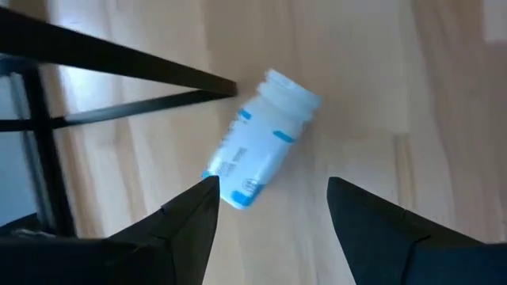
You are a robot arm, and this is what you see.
What about the white bottle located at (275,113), within 80 mm of the jaw tips? yes
